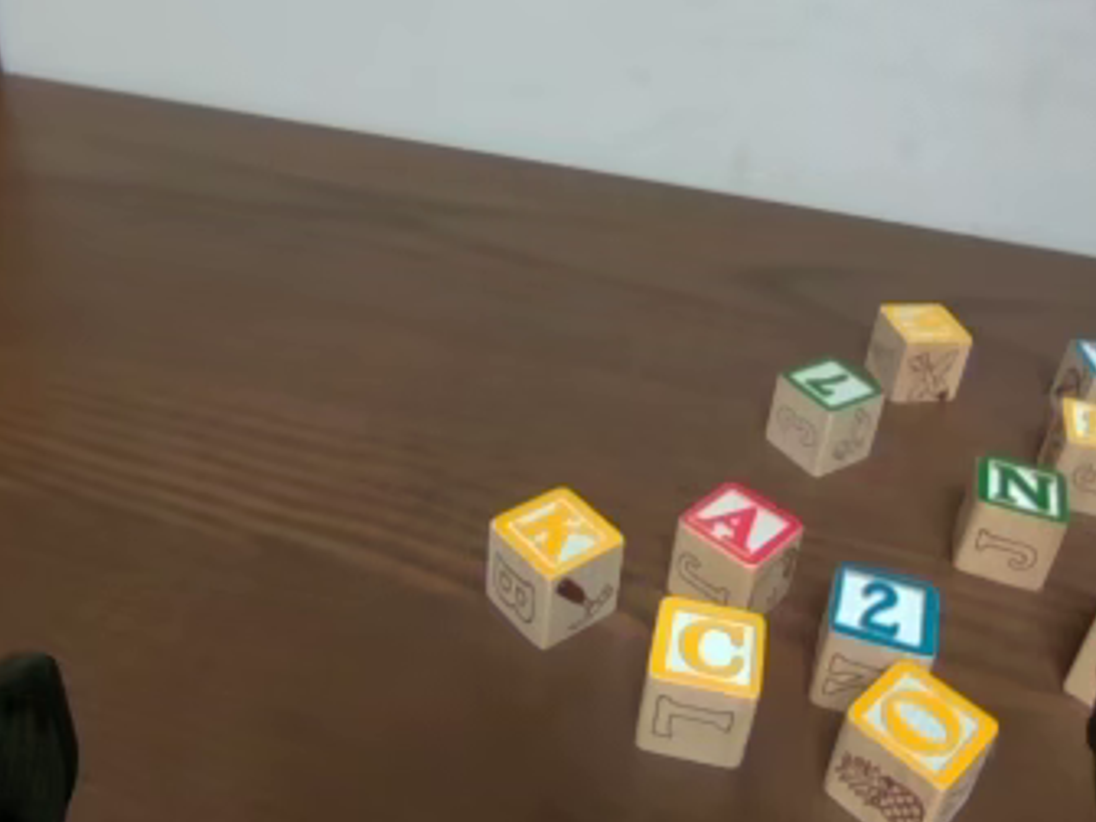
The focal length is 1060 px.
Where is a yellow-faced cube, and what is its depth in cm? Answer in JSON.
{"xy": [918, 353], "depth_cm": 43.3}
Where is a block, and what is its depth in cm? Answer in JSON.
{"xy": [918, 732], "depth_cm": 26.5}
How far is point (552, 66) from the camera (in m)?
0.612
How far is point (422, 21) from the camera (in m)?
0.618
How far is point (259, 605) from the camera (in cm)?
32.2
